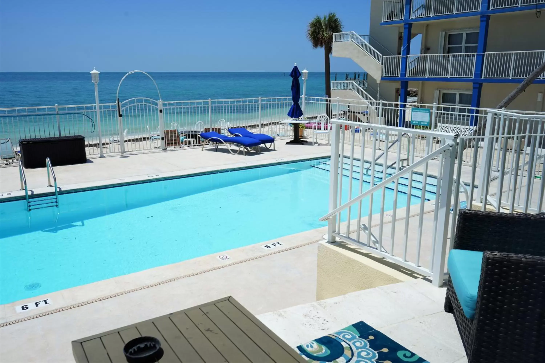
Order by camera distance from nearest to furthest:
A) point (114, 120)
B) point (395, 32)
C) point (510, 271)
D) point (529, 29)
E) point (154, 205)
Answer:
point (510, 271) → point (154, 205) → point (529, 29) → point (395, 32) → point (114, 120)

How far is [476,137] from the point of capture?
10.3 feet

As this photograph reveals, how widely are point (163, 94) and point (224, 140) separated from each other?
180 feet

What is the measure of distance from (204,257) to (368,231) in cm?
218

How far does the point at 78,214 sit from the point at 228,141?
5321 millimetres

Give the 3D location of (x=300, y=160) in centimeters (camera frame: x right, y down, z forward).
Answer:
(79, -60, 1166)

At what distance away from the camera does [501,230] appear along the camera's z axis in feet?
9.43

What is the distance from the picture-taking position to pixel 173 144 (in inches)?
529

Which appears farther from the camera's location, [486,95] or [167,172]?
[486,95]

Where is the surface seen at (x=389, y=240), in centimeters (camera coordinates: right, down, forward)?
(138, 70, 496)

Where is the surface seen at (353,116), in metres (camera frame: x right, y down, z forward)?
(3.43, -2.76, 17.77)

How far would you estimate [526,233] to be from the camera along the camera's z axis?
2.84m

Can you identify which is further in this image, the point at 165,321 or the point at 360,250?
the point at 360,250

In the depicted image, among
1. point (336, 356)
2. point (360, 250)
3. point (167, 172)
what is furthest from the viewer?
point (167, 172)

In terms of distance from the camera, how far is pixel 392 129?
3.63 m

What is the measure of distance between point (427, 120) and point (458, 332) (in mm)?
8728

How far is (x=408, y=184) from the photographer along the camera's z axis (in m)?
3.54

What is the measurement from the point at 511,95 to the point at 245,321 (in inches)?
521

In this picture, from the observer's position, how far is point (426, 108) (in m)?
10.7

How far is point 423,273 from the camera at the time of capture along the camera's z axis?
362 centimetres

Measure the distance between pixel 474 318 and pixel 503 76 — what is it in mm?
16262

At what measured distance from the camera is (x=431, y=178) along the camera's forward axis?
31.6 feet

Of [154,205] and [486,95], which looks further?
[486,95]
